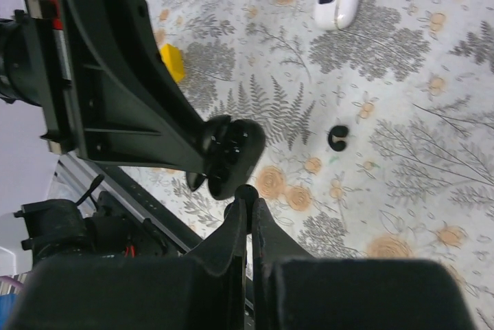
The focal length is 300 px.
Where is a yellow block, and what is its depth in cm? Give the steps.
Position in the image: (169, 51)
Opposite edges: (165, 45), (183, 78)
Span in pixels = √((183 - 165)² + (78 - 45)²) = 38 px
Actual span ≈ 5.5 cm
Depth = focal length · actual span / span in pixels = 300 · 5.5 / 38 = 43.4 cm
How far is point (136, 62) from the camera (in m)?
0.204
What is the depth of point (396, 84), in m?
0.282
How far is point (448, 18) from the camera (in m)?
0.263
